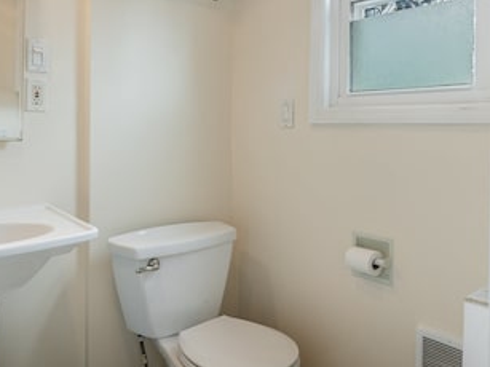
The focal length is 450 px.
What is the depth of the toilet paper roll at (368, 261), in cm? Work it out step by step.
Edges: (344, 256), (386, 266)
Physical span ≈ 14.4 cm
Apparent span = √((386 − 344)² + (266 − 256)²) = 43 px
Distance from the camera = focal length × physical span / apparent span = 450 × 14.4 / 43 = 150.7 cm
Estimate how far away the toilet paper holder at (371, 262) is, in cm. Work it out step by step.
Edges: (370, 235), (370, 280)
Physical span ≈ 15.0 cm
Apparent span = 280 − 235 = 45 px
Distance from the camera = focal length × physical span / apparent span = 450 × 15.0 / 45 = 150.0 cm
